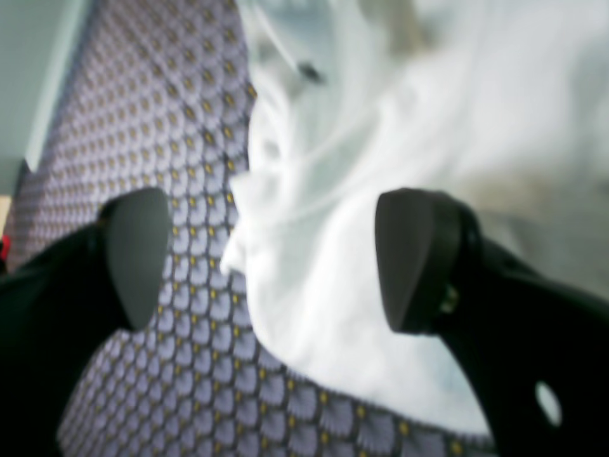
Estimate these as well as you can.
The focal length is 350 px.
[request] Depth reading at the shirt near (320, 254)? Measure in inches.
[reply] Around 8.5in
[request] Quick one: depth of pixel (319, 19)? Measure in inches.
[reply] Around 8.5in
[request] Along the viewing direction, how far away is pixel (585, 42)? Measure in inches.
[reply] Around 5.6in
